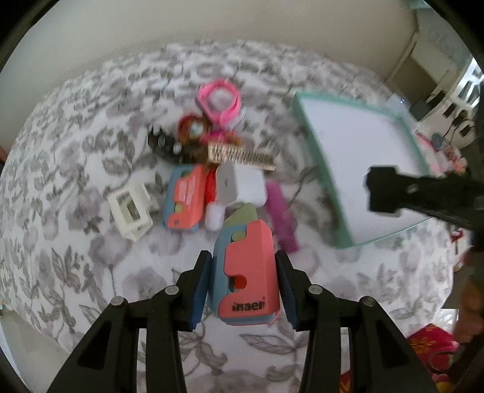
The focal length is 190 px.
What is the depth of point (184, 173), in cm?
18.9
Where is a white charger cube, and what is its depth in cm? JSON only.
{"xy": [241, 183], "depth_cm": 16.2}
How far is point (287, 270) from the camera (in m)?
0.090
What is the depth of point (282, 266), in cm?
9.4
